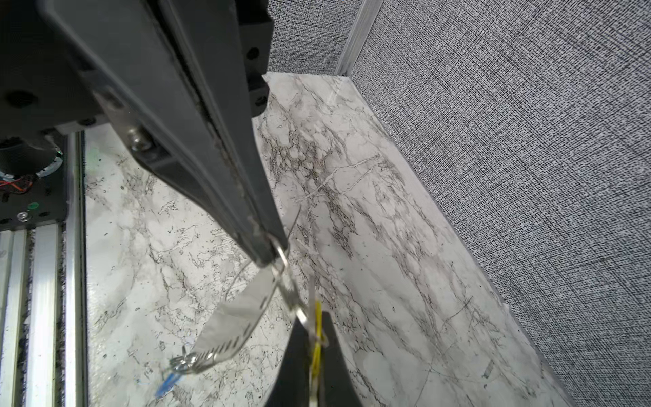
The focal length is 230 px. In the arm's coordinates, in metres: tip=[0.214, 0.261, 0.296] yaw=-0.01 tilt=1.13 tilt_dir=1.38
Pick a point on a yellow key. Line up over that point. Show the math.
Yellow key: pixel (317, 338)
Where the gripper would land: (242, 360)
Offset right in the picture ≈ -0.005 m, after correcting for the viewing angle (in raw pixels, the point is right of the landing spot)
Offset up in the picture ≈ -0.005 m, after correcting for the viewing angle (in raw pixels, the point is above the landing spot)
Picture right, in the arm's axes = (cos(yaw), sin(yaw)) = (cos(-0.01), sin(-0.01)) = (1.000, -0.010)
Picture up, in the arm's axes = (-sin(yaw), cos(yaw)) = (0.010, 1.000)
Move = offset right * picture right + offset up * picture up = -0.005 * (1.000, -0.010) + (-0.005) * (0.010, 1.000) = (-0.005, -0.005) m
Goal = tip + move = (0.214, 0.261) + (-0.005, -0.005) = (0.209, 0.256) m
Distance to move = sqrt((-0.005)^2 + (-0.005)^2) = 0.007 m
Lined up before the move (within 0.02 m)? 0.007 < 0.02, so yes
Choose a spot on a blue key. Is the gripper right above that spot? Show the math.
Blue key: pixel (166, 382)
Where the gripper would land: (242, 360)
Offset right in the picture ≈ -0.083 m
Offset up in the picture ≈ -0.020 m
Picture right, in the arm's axes = (cos(yaw), sin(yaw)) = (cos(-0.01), sin(-0.01)) = (1.000, -0.010)
Picture up, in the arm's axes = (-sin(yaw), cos(yaw)) = (0.010, 1.000)
Move = offset right * picture right + offset up * picture up = -0.083 * (1.000, -0.010) + (-0.020) * (0.010, 1.000) = (-0.083, -0.019) m
Goal = tip + move = (0.214, 0.261) + (-0.083, -0.019) = (0.131, 0.242) m
Distance to move = sqrt((-0.083)^2 + (-0.019)^2) = 0.085 m
Lined up (within 0.02 m)? 0.085 >= 0.02, so no
